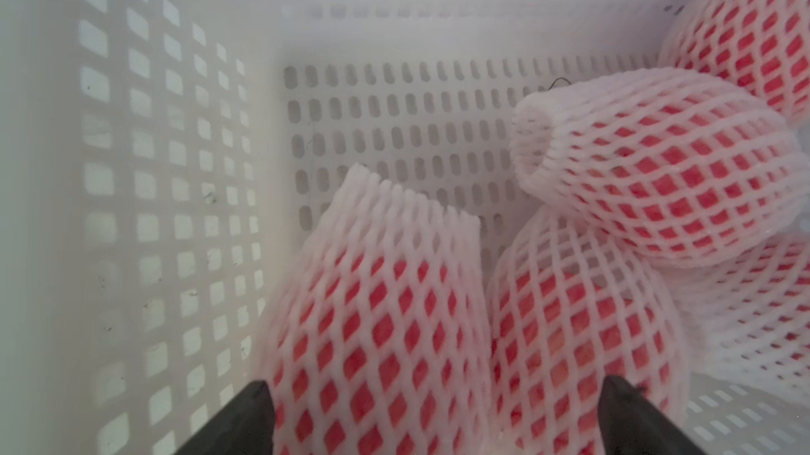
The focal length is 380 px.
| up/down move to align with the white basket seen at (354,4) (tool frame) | 8.0 centimeters up |
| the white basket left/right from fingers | 3.8 centimeters to the left |
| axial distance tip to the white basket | 12.9 centimeters |
